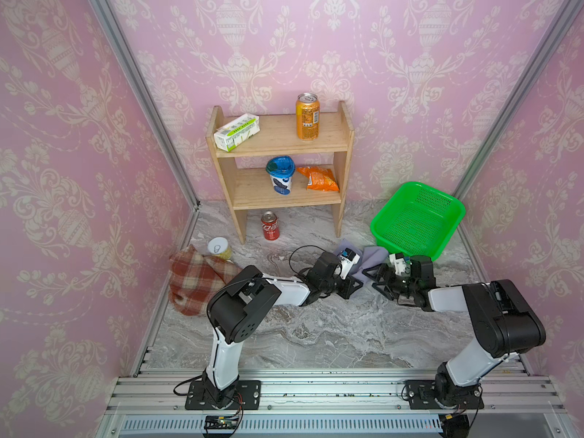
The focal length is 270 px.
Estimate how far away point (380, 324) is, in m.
0.88
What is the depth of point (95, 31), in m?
0.70
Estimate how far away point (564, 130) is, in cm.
73.5
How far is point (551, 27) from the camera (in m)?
0.73
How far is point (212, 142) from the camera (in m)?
0.73
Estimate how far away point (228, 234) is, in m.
1.12
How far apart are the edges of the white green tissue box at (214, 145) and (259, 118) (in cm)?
15.4
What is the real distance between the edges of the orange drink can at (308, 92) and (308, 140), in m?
0.12
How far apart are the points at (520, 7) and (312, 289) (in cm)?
91.7
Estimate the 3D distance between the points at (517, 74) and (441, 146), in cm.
29.4
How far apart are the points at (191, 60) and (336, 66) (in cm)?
43.5
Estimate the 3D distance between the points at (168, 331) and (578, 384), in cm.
116.4
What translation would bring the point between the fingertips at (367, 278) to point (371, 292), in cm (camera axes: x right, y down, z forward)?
1.5, 5.3, 1.0
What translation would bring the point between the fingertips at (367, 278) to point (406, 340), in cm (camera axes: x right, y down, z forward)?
10.3, 17.9, -8.8
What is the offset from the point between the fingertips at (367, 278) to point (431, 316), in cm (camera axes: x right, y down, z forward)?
20.3, 11.8, -4.4
